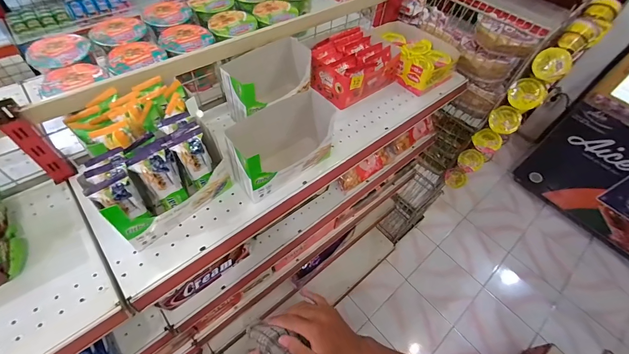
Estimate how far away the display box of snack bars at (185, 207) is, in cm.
45.5
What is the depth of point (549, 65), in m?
0.618
